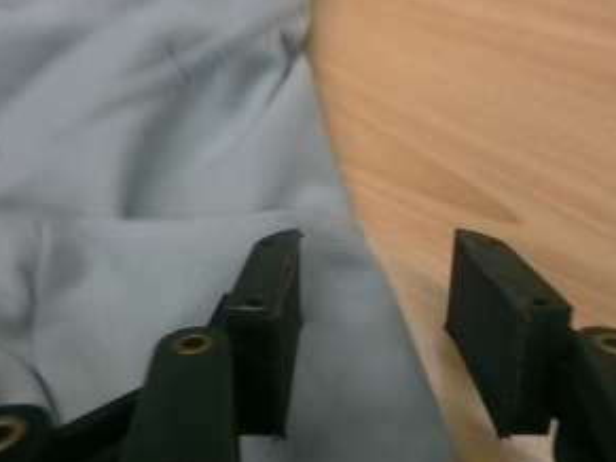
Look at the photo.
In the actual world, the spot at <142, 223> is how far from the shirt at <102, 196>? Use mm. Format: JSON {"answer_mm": 22}
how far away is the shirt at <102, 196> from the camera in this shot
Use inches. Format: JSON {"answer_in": 6.0}
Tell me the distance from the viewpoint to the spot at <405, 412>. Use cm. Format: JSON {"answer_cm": 9.0}
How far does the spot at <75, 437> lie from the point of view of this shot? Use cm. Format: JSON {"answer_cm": 6.2}
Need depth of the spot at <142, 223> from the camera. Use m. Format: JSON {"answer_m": 0.140}
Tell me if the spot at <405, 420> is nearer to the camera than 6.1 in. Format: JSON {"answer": true}
